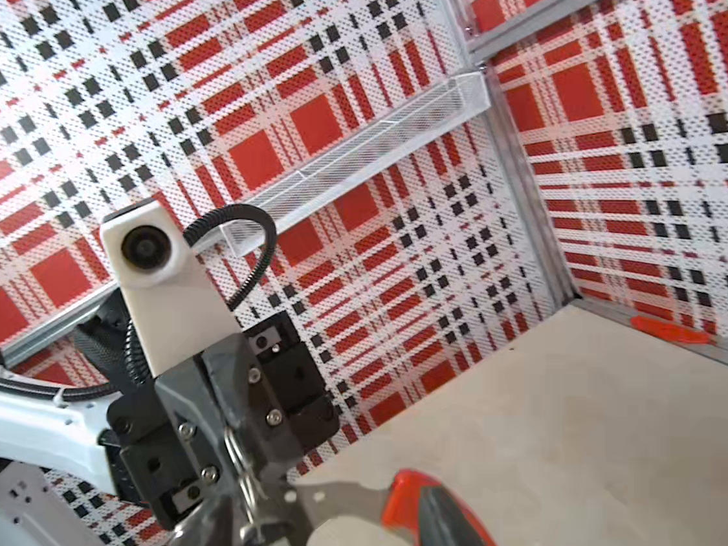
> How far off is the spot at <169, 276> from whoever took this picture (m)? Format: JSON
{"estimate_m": 0.202}
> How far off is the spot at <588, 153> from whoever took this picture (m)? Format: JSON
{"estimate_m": 0.680}
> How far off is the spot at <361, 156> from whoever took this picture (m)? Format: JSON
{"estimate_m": 0.723}
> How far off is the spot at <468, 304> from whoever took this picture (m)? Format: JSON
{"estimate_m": 0.863}
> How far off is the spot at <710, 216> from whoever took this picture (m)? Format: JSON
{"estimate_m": 0.571}
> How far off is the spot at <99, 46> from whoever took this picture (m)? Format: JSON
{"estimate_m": 0.623}
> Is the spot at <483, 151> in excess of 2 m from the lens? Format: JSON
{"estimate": false}
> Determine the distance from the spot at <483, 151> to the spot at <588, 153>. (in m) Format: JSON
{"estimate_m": 0.182}
